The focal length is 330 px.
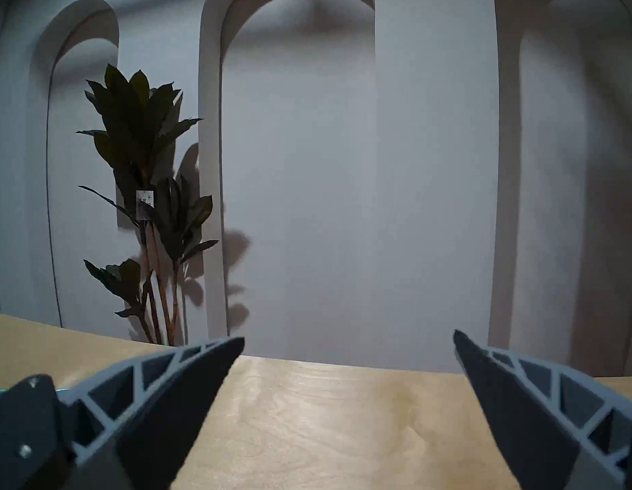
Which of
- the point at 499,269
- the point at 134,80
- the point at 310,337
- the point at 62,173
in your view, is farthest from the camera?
the point at 62,173

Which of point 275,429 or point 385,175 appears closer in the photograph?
point 275,429

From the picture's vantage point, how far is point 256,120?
5.377 feet

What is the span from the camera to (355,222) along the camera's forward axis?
1.571 metres

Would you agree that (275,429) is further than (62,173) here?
No

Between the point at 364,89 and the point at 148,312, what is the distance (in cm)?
148.2

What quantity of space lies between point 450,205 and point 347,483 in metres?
1.218

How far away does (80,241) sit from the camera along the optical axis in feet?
6.488

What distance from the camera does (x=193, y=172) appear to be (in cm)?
152.4

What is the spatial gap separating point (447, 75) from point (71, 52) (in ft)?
7.375

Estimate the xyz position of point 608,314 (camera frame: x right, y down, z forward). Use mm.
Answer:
(1395, 332, 1323)

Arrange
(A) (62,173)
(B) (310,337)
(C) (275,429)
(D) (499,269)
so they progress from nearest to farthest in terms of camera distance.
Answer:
(C) (275,429)
(D) (499,269)
(B) (310,337)
(A) (62,173)

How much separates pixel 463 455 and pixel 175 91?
1533 millimetres

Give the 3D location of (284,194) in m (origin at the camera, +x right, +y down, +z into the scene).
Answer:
(-0.161, -0.252, 1.645)

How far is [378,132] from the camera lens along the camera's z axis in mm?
1322

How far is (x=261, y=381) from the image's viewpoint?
0.399m

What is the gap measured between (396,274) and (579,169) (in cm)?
97.6

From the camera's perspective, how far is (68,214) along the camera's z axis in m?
1.984

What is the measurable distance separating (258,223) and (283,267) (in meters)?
0.253

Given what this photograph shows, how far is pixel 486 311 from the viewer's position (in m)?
1.293

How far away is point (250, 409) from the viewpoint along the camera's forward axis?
1.125ft

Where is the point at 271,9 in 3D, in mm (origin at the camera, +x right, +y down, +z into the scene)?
(-238, -1175, 1558)

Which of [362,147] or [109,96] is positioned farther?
[362,147]
